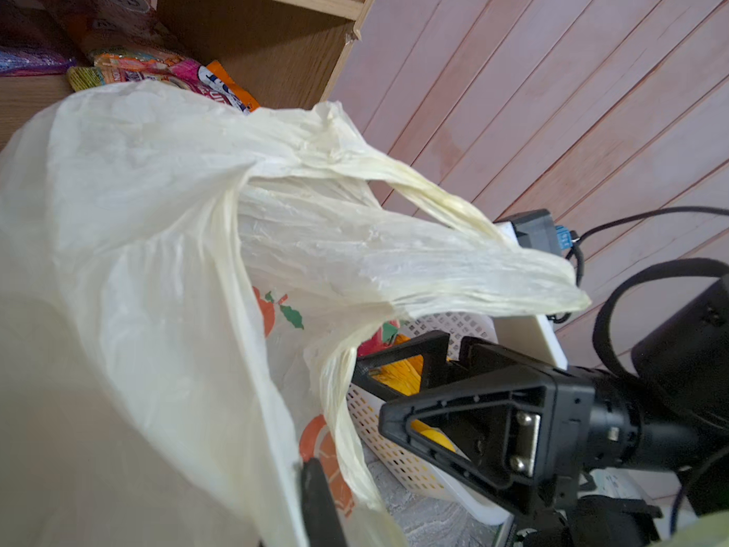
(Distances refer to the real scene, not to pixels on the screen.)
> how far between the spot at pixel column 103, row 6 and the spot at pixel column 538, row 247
Best guess: 43.2 centimetres.
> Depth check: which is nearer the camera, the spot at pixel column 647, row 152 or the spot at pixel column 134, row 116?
That would be the spot at pixel column 134, row 116.
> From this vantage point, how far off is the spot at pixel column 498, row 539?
Maybe 45.9 centimetres.
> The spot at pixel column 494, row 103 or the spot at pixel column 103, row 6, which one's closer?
That's the spot at pixel column 103, row 6.
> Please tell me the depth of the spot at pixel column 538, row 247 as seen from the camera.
22.0 centimetres, roughly.
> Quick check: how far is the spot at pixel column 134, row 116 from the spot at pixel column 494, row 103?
I get 65.2 centimetres.
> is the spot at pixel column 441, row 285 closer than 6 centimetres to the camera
No
